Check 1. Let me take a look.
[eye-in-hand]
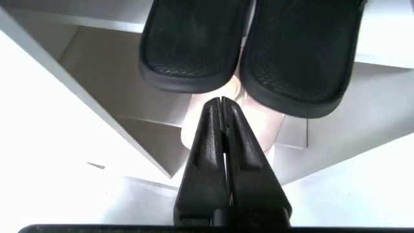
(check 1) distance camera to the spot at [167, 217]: 70.5 centimeters
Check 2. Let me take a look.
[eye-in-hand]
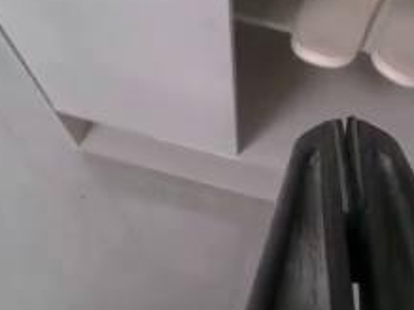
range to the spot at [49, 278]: 104.2 centimeters
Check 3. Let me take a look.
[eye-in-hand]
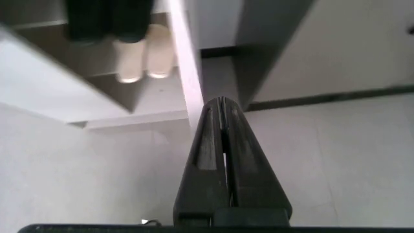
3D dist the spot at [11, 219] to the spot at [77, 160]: 39.6 centimeters
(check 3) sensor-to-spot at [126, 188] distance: 97.0 centimeters
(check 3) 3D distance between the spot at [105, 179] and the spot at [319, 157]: 98.6 centimeters
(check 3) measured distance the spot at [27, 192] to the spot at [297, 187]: 125.8 centimeters
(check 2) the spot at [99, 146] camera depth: 112.0 centimeters
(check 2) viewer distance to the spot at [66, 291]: 103.0 centimeters
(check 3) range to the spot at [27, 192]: 100.0 centimeters
